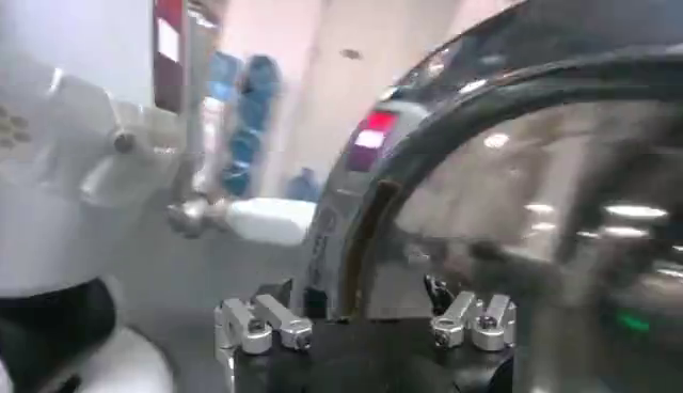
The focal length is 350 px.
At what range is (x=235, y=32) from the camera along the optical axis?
6.007 ft

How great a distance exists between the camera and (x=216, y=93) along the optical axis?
1825mm

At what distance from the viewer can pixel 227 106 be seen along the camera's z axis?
183.1 cm

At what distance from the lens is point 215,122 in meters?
1.828
